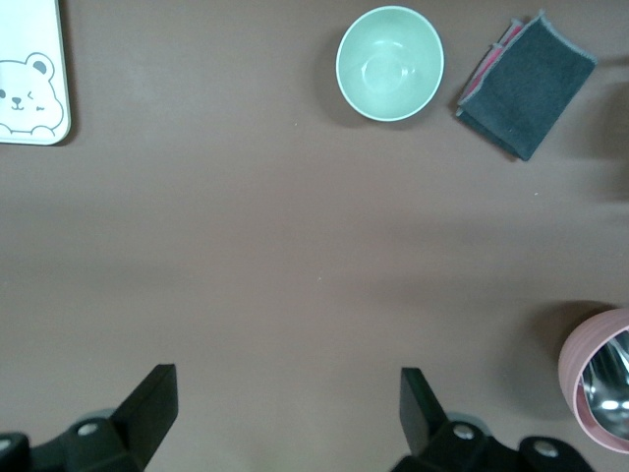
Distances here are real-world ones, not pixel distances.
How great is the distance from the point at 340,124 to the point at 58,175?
1.264 ft

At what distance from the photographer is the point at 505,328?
1.820ft

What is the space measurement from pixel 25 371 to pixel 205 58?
0.545 metres

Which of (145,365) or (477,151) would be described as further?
(145,365)

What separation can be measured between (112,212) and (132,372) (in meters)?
0.249

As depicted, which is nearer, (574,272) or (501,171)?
(501,171)

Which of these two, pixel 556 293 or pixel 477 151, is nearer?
pixel 477 151

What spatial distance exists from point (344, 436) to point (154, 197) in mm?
465

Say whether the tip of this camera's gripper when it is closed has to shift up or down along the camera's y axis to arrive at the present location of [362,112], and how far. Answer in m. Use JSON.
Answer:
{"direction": "up", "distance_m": 0.205}

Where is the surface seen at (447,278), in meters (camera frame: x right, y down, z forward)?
(0.185, 0.058, 0.537)

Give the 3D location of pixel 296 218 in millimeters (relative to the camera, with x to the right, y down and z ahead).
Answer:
(-28, -26, 519)

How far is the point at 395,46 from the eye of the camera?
0.453m

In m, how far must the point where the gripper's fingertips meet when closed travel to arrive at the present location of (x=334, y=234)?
0.367

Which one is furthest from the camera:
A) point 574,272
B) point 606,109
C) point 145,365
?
point 145,365

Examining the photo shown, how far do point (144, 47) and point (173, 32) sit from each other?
0.041 m

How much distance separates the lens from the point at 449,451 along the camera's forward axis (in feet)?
0.314

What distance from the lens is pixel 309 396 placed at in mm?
587

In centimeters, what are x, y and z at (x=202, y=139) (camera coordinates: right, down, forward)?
(-14.9, -12.8, 49.5)

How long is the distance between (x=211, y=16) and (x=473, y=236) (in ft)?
1.443

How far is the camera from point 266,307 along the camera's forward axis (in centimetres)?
55.1

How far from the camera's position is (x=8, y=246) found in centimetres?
53.5

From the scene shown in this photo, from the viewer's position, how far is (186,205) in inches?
20.35

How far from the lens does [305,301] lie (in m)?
0.548

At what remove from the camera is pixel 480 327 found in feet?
1.821

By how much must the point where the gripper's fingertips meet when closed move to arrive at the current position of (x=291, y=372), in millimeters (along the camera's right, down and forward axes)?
(-28, 145, 414)

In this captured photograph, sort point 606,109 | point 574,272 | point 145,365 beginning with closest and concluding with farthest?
point 606,109 < point 574,272 < point 145,365

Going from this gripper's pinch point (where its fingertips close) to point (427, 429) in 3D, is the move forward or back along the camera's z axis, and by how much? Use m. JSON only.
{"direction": "back", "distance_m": 0.051}
